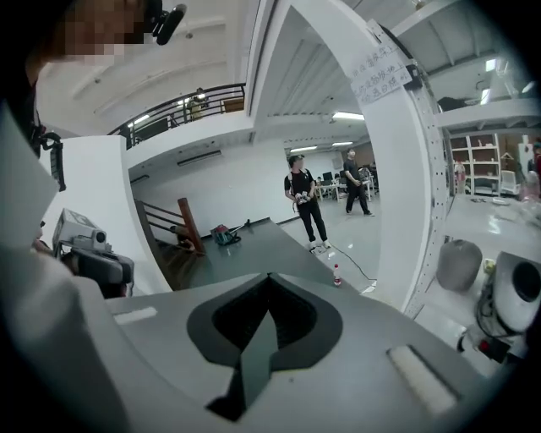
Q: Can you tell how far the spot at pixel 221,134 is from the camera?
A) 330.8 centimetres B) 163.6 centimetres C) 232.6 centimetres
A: C
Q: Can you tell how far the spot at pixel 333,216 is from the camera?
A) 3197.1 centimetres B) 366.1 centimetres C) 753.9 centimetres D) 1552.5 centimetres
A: B
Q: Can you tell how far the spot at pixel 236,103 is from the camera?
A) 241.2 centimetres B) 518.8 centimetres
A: A
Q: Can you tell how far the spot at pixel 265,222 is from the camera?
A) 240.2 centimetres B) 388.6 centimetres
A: B
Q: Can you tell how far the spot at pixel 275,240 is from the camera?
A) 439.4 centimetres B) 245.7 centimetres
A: B
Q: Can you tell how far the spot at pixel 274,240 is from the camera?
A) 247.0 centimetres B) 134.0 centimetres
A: A
